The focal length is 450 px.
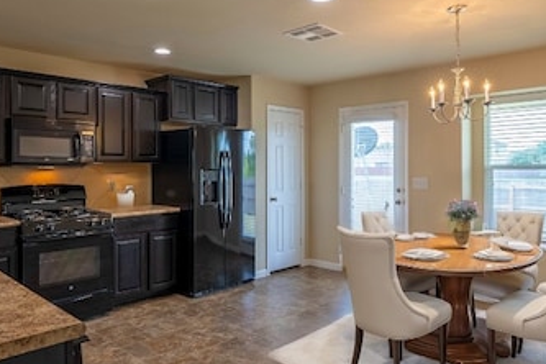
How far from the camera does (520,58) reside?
4.46 m

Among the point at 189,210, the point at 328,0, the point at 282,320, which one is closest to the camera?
the point at 328,0

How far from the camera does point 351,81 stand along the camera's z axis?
18.9 feet

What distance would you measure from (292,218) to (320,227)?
42 centimetres

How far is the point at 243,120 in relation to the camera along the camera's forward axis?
5568 millimetres

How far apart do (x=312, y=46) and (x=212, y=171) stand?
1.72m

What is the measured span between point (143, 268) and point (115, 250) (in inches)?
15.4

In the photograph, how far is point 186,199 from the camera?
482 cm

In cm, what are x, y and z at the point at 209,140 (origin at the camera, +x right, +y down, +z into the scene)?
(-71, -46, 490)

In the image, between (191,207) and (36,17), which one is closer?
(36,17)

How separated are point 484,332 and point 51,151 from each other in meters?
4.04

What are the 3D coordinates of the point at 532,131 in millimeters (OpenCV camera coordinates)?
(2520, -495, 4528)

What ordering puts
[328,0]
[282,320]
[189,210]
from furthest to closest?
[189,210]
[282,320]
[328,0]

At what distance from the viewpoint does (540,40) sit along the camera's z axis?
405 cm

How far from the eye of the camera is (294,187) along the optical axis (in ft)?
20.0

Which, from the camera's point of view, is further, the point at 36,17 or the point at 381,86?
the point at 381,86

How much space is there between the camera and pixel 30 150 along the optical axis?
397cm

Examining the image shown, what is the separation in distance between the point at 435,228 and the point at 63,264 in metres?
3.83

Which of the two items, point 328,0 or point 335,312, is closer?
point 328,0

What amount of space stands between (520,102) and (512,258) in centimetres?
214

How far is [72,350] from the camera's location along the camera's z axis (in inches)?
53.2

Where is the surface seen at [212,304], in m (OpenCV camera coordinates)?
(-0.62, 1.22, 4.53)

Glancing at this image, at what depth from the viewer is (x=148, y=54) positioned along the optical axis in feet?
14.4
